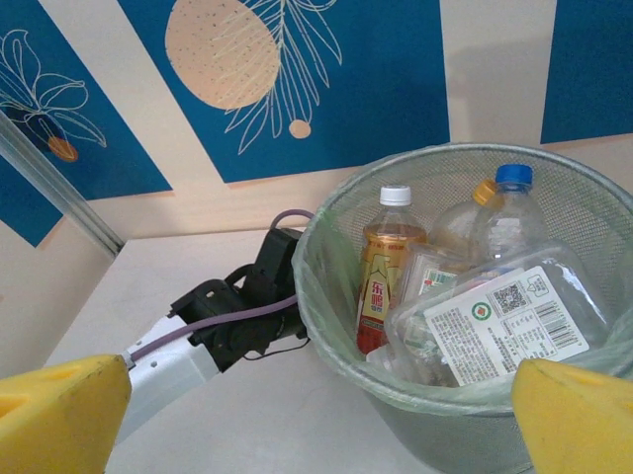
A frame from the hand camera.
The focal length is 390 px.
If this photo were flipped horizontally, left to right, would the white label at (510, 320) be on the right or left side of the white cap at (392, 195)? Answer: Left.
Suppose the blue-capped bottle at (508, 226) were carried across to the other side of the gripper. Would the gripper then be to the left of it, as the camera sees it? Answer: No.
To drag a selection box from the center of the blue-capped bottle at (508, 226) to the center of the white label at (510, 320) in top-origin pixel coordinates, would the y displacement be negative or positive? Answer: Positive.
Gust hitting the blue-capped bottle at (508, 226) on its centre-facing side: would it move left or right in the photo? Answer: Right.
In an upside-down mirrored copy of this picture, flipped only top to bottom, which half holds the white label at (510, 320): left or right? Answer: Right.
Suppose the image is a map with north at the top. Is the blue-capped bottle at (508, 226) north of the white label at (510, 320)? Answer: Yes.
